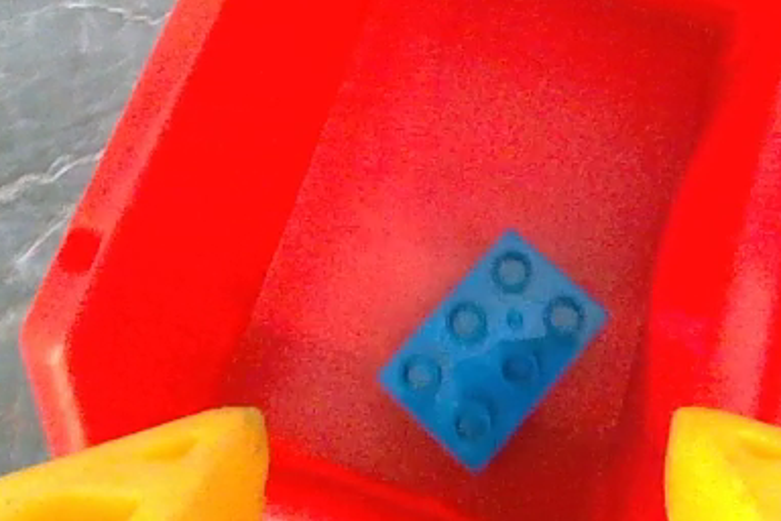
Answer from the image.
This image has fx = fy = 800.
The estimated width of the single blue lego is 3 centimeters.
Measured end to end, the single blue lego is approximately 5 centimeters.
